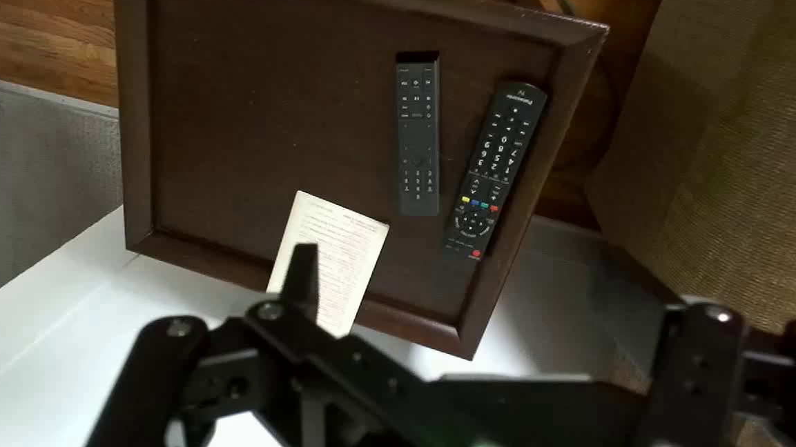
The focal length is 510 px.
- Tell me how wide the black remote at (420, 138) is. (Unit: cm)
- Approximately 4.4 cm
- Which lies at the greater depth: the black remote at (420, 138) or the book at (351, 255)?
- The book
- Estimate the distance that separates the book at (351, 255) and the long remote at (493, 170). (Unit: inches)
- Approximately 8.4 in
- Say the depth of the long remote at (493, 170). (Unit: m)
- Approximately 0.536 m
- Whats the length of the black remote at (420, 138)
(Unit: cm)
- Approximately 18.0 cm
